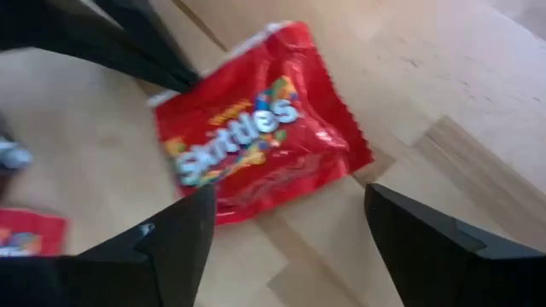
Could you tell me the width of the red candy packet seen at 260,135 in centimeters? Roughly is fine.
8
